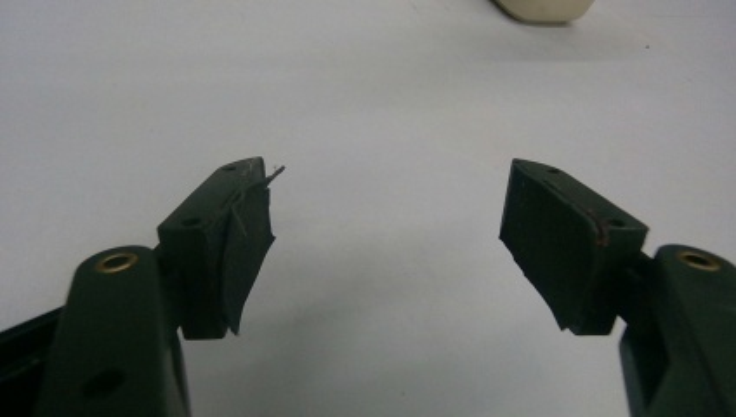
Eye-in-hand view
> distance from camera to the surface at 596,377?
0.132 metres from the camera.
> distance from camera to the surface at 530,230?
0.097 metres from the camera.
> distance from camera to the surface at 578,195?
0.087 metres from the camera.
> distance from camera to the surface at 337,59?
0.213 metres from the camera.
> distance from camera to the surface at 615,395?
0.130 metres from the camera.
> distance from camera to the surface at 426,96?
0.212 metres from the camera.
